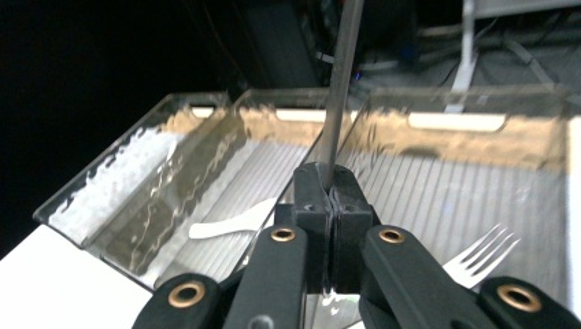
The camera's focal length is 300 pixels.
Next, the distance between the fork at pixel [483, 258] and the point at [462, 233]. No need to be exact.
Answer:
25 millimeters
Of the two, the fork at pixel [483, 258] and the point at [55, 302], which one is farther back?
Answer:
the point at [55, 302]
Range to the point at [87, 295]? No need to be exact.
Answer:
358 millimeters
What distance is the point at [156, 250] from the camera at? No need to be exact.
Answer:
359 millimeters
Camera distance of the point at [62, 150]? No need to be exact.
Answer:
660 millimeters
